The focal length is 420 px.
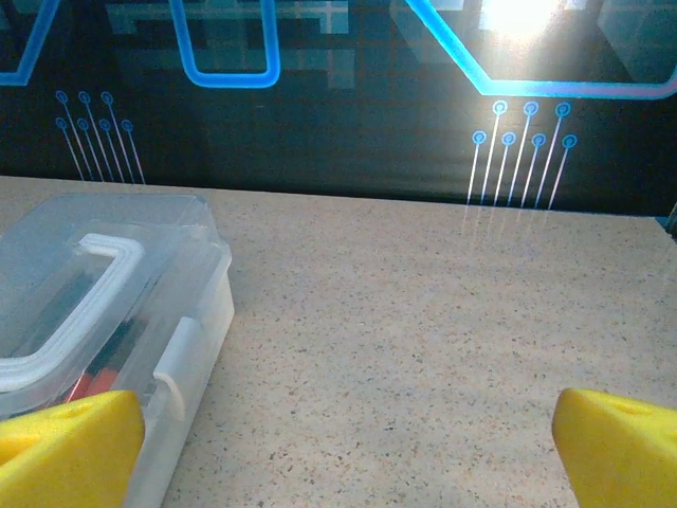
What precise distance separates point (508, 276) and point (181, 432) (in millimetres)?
343

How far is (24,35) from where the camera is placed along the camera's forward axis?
55.4cm

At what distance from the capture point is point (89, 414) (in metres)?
0.077

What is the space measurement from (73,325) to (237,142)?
0.419 m

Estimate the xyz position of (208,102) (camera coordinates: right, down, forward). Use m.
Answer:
(-0.180, -0.215, 0.567)

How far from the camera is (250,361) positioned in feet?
1.167

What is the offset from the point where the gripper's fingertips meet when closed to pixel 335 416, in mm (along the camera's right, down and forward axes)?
(-5, 85, 219)

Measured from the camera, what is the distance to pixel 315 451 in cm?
29.0

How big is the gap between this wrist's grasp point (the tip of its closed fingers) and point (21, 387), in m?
0.188

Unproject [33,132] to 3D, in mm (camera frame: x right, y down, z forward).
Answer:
(-479, -196, 640)

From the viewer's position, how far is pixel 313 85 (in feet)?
1.741

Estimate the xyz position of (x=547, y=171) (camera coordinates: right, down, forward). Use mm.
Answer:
(274, -114, 543)

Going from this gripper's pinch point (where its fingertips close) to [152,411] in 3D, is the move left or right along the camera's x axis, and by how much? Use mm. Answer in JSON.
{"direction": "left", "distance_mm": 109}

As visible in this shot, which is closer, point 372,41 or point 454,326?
point 454,326

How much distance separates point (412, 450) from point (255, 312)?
0.636ft

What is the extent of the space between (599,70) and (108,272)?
537 mm

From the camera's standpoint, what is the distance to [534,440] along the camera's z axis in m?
0.292

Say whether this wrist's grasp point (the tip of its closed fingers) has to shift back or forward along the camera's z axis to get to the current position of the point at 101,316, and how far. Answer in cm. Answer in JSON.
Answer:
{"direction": "forward", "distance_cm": 14.2}

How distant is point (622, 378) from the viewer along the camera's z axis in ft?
1.094

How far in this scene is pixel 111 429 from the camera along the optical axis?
0.082 m

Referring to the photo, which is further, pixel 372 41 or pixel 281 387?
pixel 372 41

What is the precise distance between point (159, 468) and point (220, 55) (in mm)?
476

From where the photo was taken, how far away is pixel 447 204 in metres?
0.565

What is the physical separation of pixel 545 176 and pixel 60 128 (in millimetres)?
711

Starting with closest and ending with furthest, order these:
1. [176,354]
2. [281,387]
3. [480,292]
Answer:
[176,354]
[281,387]
[480,292]

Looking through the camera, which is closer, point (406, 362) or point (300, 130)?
point (406, 362)

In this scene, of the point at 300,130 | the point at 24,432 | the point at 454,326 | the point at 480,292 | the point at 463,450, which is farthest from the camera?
the point at 300,130
